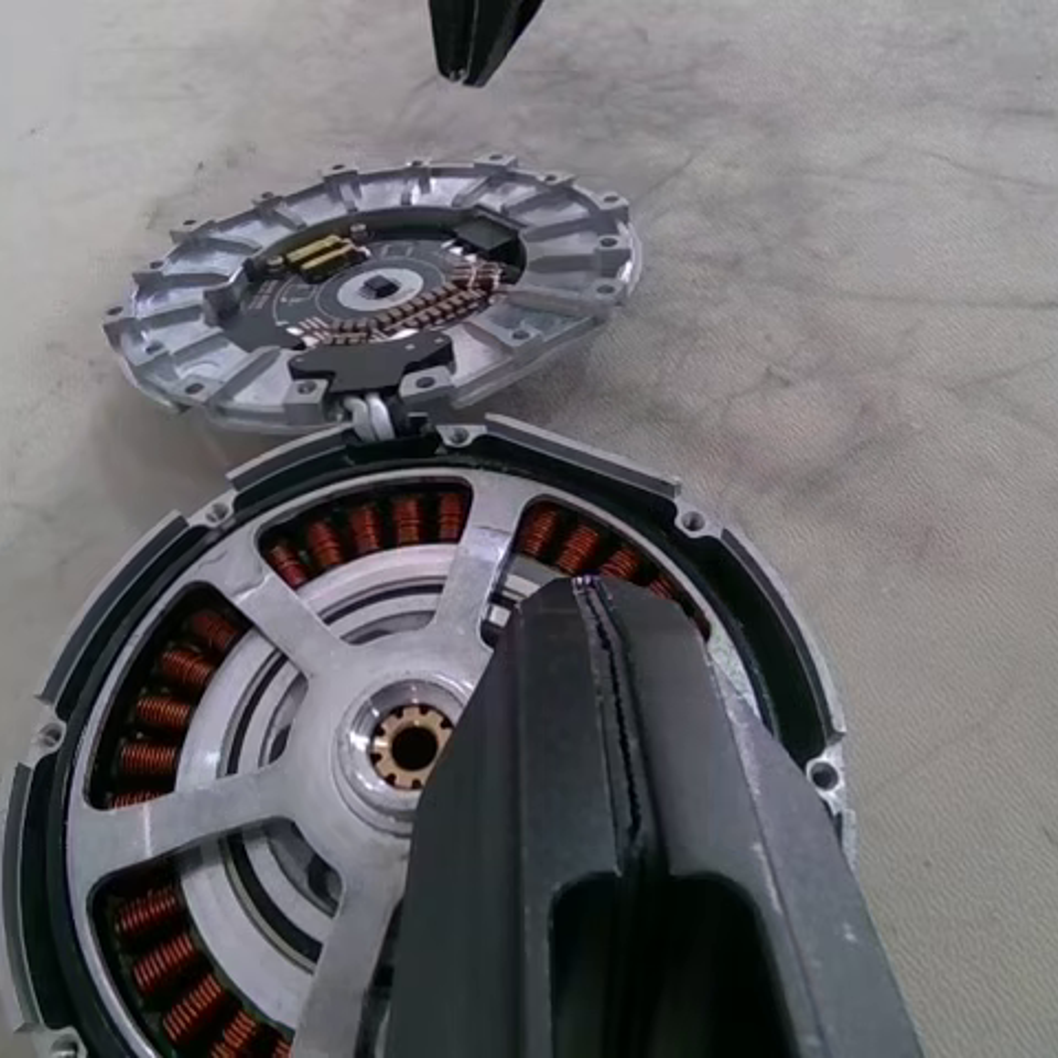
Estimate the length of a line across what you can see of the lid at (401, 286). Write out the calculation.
True size ~ 8.9 cm
Endpoints: (137, 385), (625, 203)
Size in pixels = sqrt((625 - 137)**2 + (385 - 203)**2) = 521 px
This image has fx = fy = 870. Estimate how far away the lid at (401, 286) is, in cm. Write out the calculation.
Distance = focal length * true size / size in pixels = 870 * 8.9 / 521 = 14.9 cm
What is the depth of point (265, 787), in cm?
10.4
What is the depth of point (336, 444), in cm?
12.7
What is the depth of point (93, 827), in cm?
10.2
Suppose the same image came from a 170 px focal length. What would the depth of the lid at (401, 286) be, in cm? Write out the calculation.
Distance = focal length * true size / size in pixels = 170 * 8.9 / 521 = 2.9 cm
